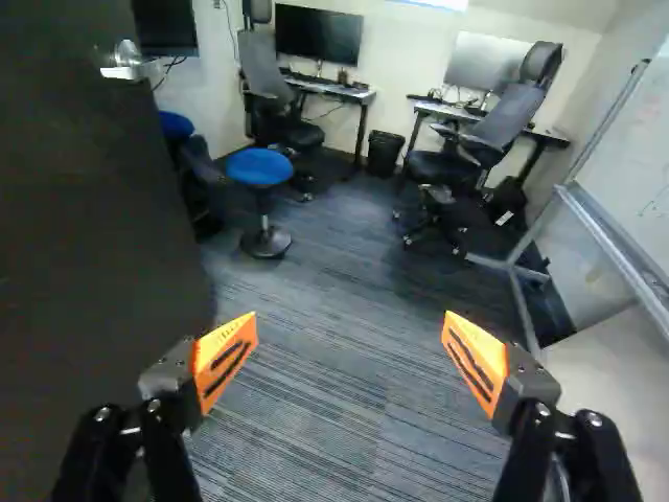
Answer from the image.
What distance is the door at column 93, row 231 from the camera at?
~0.48 metres.
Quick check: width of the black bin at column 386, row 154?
~0.31 metres.
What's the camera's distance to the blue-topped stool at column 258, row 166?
~1.24 metres.
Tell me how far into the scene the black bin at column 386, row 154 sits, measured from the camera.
~2.55 metres.
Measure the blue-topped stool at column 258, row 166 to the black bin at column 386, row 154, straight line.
~1.68 metres.
